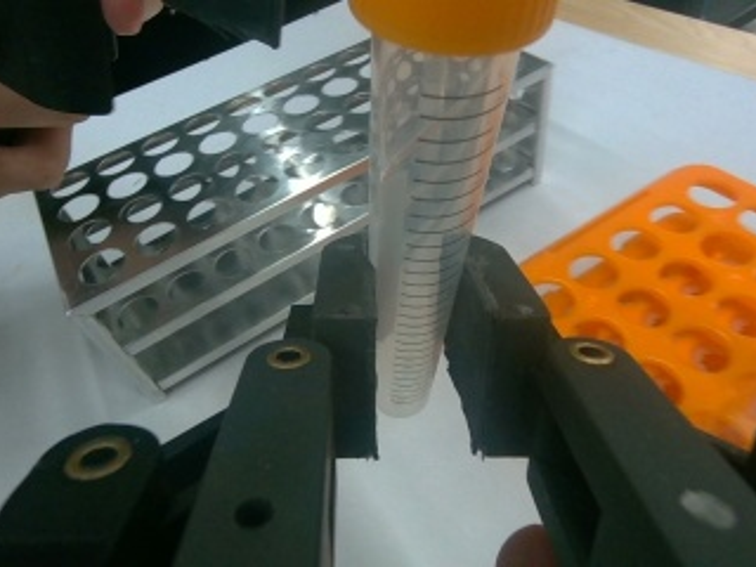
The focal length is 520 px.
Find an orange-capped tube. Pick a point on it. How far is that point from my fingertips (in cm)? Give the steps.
Where the fingertips would meet: pixel (413, 313), depth ~ 11.2 cm
Orange-capped tube: pixel (438, 27), depth ~ 5.4 cm
Ahead = object depth - fingertip depth = 5.4 - 11.2 = -5.8 cm
Right of the fingertips ~ -0.2 cm
Down from the fingertips ~ -3.4 cm
Total distance = sqrt(ahead**2 + right**2 + down**2) = sqrt((-5.8)**2 + (-0.2)**2 + (-3.4)**2) = 6.7 cm
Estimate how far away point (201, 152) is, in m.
0.24
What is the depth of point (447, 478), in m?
0.20
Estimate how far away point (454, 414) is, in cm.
21.7
